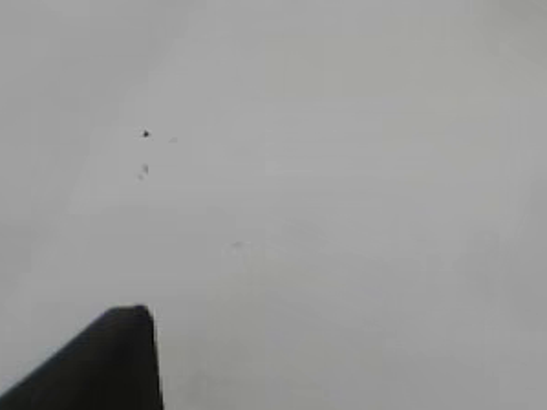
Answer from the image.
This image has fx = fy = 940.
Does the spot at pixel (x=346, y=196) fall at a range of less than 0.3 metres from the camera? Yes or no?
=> No.
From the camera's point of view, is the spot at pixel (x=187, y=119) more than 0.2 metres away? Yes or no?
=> Yes.
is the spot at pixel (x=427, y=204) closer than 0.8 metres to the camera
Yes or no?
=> Yes.
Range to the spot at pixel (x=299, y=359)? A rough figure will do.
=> It's 0.38 metres away.
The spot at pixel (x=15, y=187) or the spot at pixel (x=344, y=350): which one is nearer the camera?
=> The spot at pixel (x=344, y=350) is closer to the camera.
